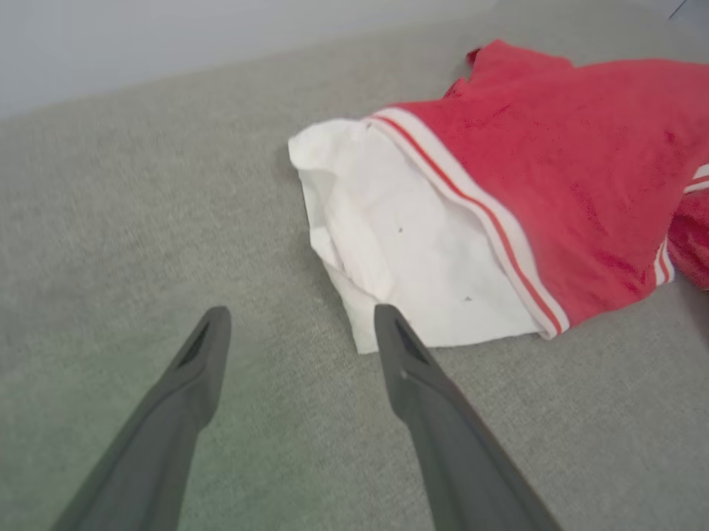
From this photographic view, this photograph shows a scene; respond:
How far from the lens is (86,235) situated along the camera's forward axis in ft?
0.555

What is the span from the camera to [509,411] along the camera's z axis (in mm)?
185

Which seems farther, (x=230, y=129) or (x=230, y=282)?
(x=230, y=129)

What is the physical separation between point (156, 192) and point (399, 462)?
18.4cm

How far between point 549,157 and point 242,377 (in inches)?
8.35

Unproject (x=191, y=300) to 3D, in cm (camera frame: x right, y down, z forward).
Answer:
(-7.8, 1.7, 16.7)

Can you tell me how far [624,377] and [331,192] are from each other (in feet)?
0.618

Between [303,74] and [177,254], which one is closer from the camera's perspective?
[177,254]

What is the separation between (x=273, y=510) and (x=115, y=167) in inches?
7.67

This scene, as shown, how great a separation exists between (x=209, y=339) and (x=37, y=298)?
129 millimetres

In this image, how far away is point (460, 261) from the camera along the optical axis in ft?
0.656

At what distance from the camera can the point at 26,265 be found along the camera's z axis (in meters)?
0.155

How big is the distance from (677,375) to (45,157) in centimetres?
39.0

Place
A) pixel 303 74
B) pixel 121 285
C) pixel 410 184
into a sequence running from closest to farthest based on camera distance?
pixel 121 285, pixel 410 184, pixel 303 74

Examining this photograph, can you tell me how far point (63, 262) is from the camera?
0.160 meters

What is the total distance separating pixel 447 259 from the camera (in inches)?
7.85

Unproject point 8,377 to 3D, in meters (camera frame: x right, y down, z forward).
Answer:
(-0.144, 0.048, 0.132)

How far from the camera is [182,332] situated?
0.520 feet

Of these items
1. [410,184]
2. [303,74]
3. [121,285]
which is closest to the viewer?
[121,285]

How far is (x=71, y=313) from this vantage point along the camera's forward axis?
150mm

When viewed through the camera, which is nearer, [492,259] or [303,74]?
[492,259]

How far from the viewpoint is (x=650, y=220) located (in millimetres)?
219

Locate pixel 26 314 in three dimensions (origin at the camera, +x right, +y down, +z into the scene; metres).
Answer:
(-0.149, 0.023, 0.145)
